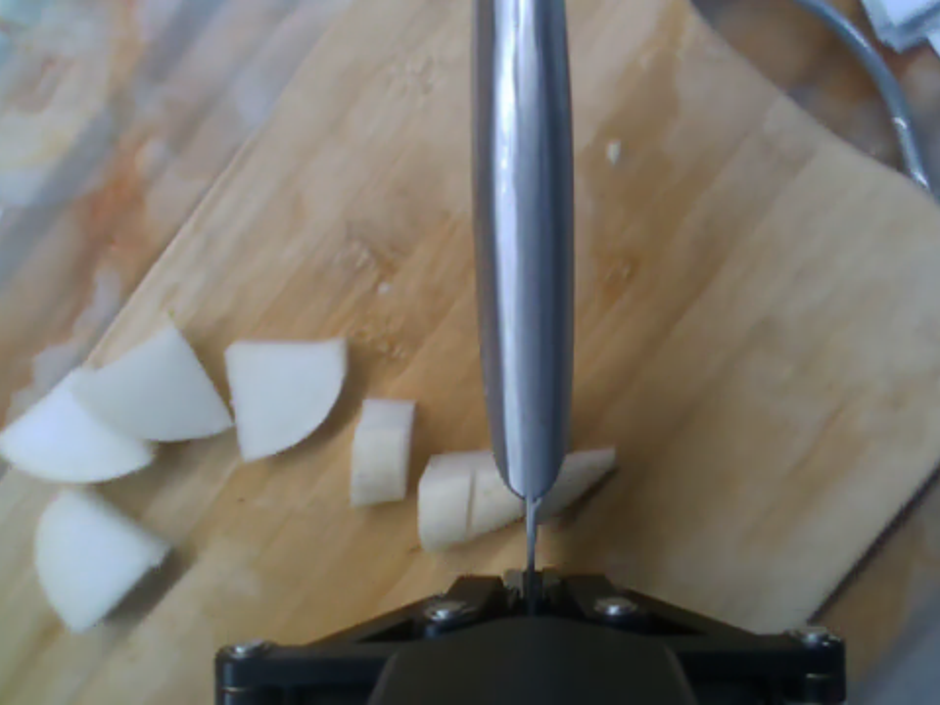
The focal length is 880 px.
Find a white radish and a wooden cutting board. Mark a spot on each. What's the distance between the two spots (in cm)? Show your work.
White radish: at (96, 551), depth ≈ 26.2 cm
Wooden cutting board: at (809, 326), depth ≈ 28.0 cm
Difference in the image plane ≈ 22.6 cm
Depth difference = 28.0 - 26.2 = 1.8 cm
Straight-line distance = √(difference in the image plane² + depth difference²) = √(22.6² + 1.8²) = 22.7 cm
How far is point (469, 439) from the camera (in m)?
0.278
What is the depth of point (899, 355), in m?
0.283
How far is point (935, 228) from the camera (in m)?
0.278
